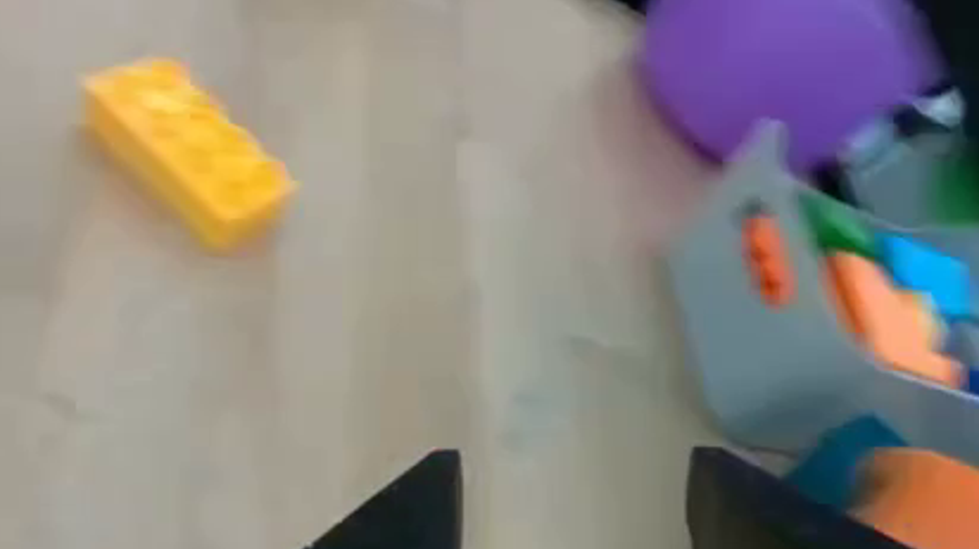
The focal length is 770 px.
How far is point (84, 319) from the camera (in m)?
0.220
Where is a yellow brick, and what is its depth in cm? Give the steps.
Pixel: (158, 124)
Edge pixels: (148, 181), (219, 108)
Size in pixels = sqrt((219 - 148)^2 + (181 - 108)^2) = 102 px
Real size: about 3.4 cm
Distance = focal length * real size / size in pixels = 770 * 3.4 / 102 = 25.7 cm
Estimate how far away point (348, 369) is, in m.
0.260
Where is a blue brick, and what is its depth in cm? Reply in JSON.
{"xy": [925, 269], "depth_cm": 38.8}
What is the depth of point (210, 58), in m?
0.298
